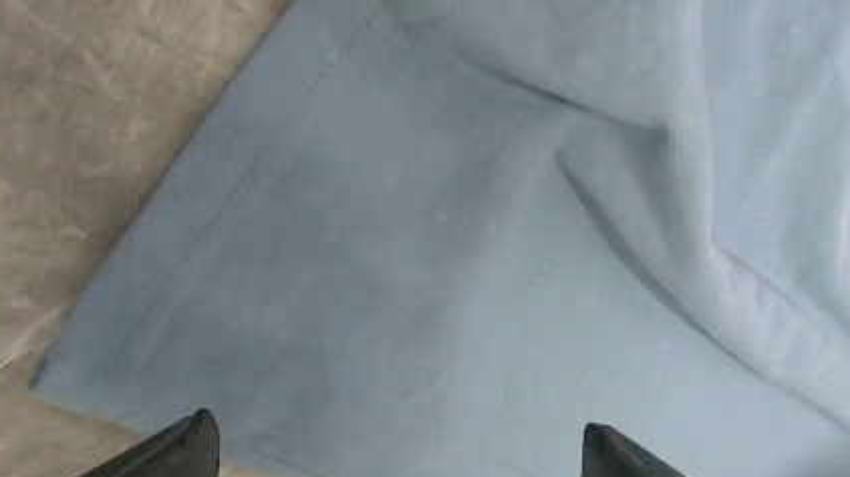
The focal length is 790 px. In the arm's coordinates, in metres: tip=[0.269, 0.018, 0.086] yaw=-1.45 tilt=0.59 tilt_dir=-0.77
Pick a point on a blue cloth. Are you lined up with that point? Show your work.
Blue cloth: at (679, 151)
Where the gripper would land: (270, 276)
Gap right in the picture ≈ 0.101 m
Gap up in the picture ≈ 0.032 m
Picture right, in the arm's axes = (cos(yaw), sin(yaw)) = (cos(-1.45), sin(-1.45)) = (0.121, -0.993)
Picture up, in the arm's axes = (-sin(yaw), cos(yaw)) = (0.993, 0.121)
Move = gap right × picture right + gap up × picture up = 0.101 × (0.121, -0.993) + 0.032 × (0.993, 0.121) = (0.044, -0.096) m
Goal = tip + move = (0.269, 0.018) + (0.044, -0.096) = (0.313, -0.078) m
Length of the move = √(0.044² + (-0.096)²) = 0.106 m
Lined up (within 0.02 m)? 0.106 ≥ 0.02, so no
